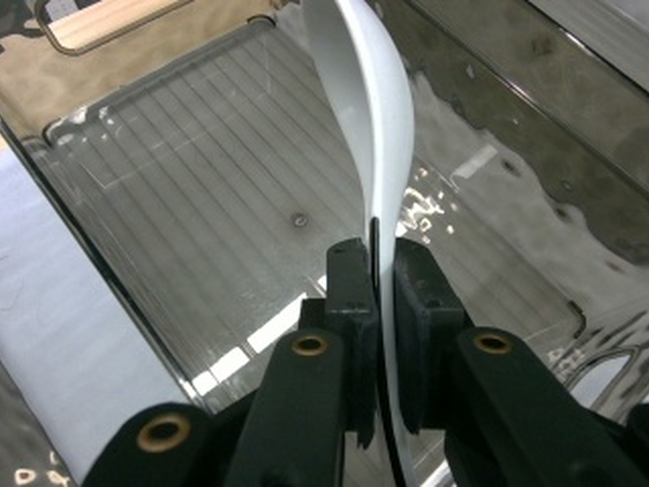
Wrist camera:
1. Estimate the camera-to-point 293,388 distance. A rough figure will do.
I'd say 6 centimeters.
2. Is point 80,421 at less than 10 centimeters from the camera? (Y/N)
N
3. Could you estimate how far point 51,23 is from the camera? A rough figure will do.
It's roughly 20 centimeters from the lens.
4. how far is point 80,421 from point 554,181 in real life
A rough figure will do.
21 centimeters or so.
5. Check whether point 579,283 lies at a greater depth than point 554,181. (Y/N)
Y
